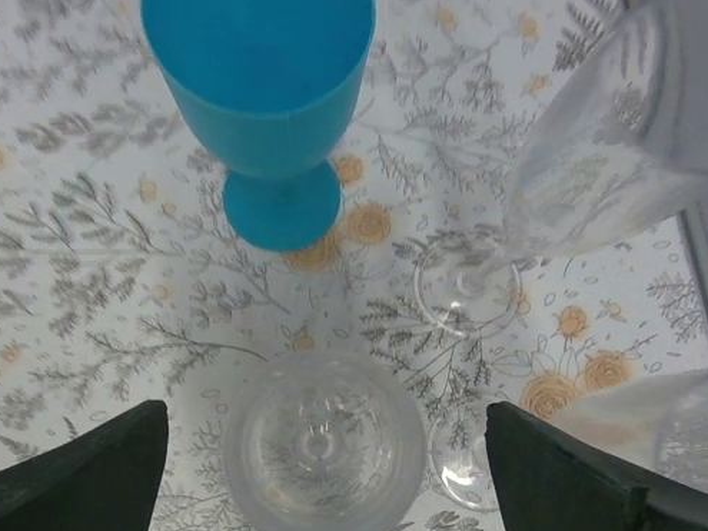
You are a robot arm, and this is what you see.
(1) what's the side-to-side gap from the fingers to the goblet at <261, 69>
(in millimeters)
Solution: left 31
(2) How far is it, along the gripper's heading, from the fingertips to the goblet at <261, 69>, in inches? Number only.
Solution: 7.2
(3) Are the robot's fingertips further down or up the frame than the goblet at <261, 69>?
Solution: down
